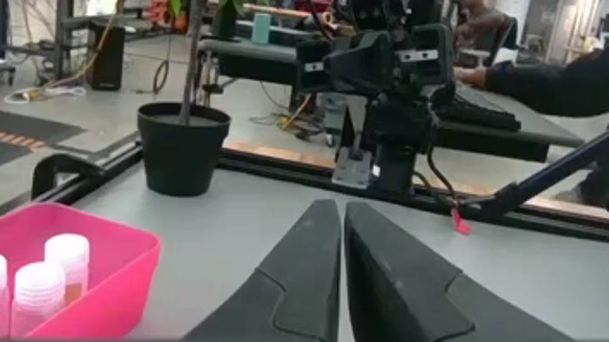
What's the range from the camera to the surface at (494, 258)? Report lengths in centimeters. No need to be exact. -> 54 cm
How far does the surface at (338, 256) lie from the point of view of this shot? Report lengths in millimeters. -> 82 mm
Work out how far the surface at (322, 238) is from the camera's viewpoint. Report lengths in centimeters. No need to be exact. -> 9 cm
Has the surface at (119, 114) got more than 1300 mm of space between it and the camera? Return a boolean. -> True
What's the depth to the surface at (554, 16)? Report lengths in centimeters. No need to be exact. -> 351 cm
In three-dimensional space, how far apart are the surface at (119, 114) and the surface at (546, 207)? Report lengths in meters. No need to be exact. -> 2.61 m
